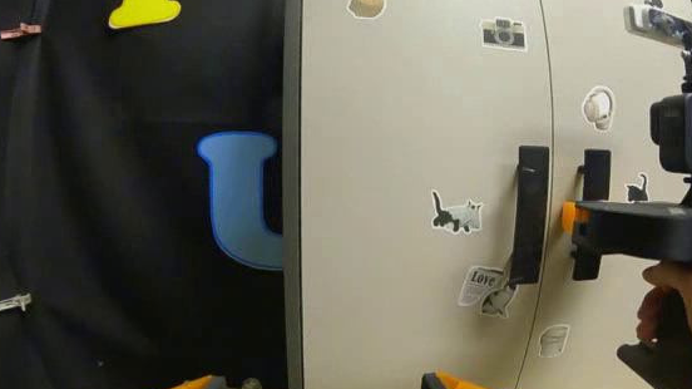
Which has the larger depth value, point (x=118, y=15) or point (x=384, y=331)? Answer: Point (x=118, y=15)
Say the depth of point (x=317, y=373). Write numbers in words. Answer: Forty-three centimetres
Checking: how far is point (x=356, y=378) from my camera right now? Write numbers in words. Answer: Forty-two centimetres
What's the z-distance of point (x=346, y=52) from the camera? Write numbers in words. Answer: Thirty-eight centimetres
